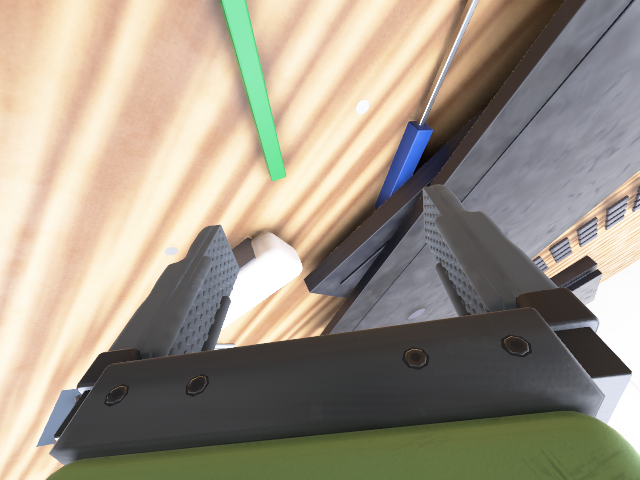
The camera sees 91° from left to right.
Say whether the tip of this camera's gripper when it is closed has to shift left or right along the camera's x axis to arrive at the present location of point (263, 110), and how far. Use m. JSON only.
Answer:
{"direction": "left", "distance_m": 0.055}

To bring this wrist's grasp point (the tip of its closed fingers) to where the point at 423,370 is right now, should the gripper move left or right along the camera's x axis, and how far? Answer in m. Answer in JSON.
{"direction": "right", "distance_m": 0.017}

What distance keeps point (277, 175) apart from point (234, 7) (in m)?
0.159

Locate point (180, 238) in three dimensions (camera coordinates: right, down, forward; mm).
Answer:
(-174, -2, 392)

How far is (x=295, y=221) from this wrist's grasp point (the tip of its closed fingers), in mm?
298

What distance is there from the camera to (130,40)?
236mm

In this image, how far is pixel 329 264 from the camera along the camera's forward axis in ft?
1.603

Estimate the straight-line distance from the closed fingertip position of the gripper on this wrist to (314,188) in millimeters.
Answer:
270

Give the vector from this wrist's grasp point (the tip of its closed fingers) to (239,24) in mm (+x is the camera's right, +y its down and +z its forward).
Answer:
(-63, -159, 85)

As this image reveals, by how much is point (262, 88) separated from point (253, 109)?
2.1 centimetres

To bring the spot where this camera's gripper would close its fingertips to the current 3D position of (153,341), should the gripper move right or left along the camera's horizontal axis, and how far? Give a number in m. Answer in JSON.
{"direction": "left", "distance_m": 0.050}

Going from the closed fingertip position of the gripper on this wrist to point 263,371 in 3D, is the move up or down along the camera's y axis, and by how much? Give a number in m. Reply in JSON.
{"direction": "down", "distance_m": 0.030}

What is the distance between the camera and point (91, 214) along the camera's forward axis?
0.325 metres

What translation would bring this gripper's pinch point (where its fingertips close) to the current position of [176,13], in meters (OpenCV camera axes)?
(-0.109, -0.164, 0.081)

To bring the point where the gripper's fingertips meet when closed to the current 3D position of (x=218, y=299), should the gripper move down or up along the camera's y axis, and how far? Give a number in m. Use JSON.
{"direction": "down", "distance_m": 0.030}

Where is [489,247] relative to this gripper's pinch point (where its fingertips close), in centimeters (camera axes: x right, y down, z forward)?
(4.9, 0.7, -5.8)

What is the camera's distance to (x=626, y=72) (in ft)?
1.179

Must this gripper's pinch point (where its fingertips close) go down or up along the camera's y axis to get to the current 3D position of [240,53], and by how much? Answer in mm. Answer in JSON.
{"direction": "up", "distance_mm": 146}

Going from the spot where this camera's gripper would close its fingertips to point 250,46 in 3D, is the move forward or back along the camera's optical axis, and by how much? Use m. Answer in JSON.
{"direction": "forward", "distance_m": 0.098}
